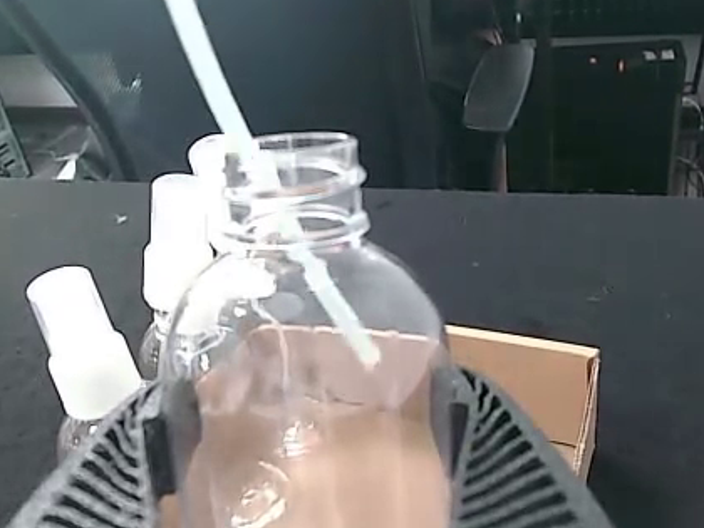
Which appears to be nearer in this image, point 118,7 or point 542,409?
point 542,409

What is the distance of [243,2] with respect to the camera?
74.7 cm

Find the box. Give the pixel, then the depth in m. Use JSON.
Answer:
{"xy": [540, 366], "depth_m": 0.295}

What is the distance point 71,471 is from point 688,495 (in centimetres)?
24.4

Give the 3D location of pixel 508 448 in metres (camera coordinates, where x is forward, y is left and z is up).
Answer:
(0.107, -0.022, -0.026)

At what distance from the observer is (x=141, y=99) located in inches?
33.80

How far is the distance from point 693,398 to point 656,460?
3.7cm

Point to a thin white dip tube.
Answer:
[215,66]

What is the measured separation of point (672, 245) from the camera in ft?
1.30

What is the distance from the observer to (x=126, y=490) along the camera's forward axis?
0.10 m

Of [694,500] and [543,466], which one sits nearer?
[543,466]

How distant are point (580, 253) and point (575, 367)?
0.420 ft

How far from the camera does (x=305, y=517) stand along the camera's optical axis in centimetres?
11.4

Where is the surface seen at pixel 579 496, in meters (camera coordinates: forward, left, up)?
(0.097, -0.029, -0.029)

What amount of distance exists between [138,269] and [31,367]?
8.6cm

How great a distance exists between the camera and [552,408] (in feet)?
0.98

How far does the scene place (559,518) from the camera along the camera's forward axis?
94mm

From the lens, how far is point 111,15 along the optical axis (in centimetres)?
79.5

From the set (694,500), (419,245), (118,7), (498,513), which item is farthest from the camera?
(118,7)
